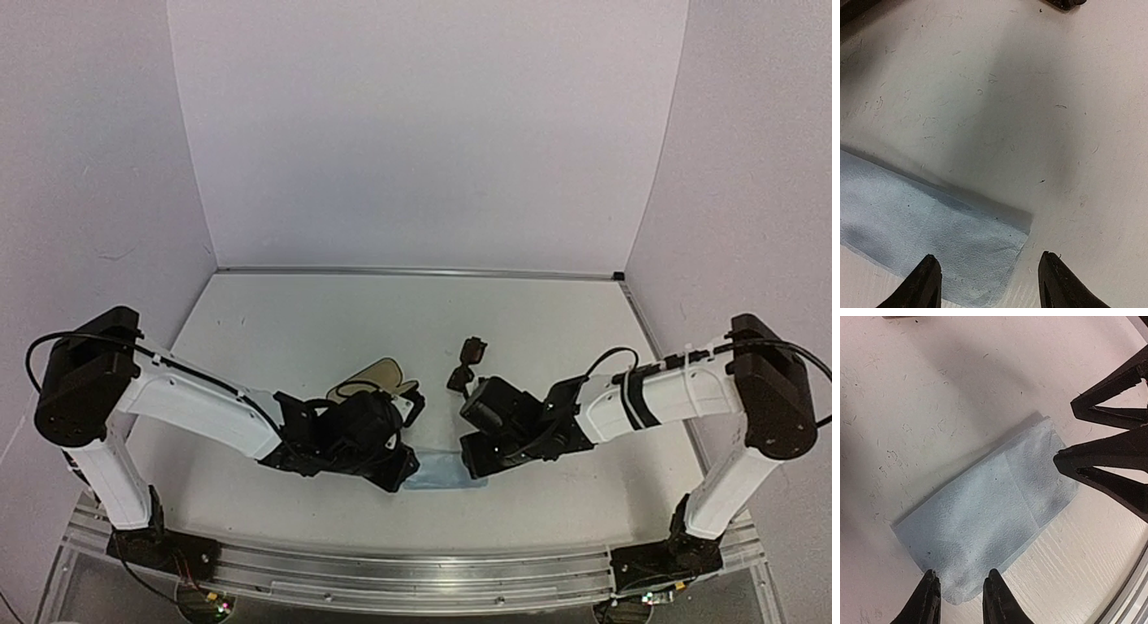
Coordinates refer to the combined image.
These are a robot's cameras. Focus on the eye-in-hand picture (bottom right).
### Tell me which way, left or right, the TCP should go for the light blue cloth near (x=990, y=516). Tell me briefly.
Right, as far as I can tell.

### How far forward until the jaws are level with the light blue cloth near (x=990, y=516)? Tell me briefly.
5.1 cm in the pointing direction.

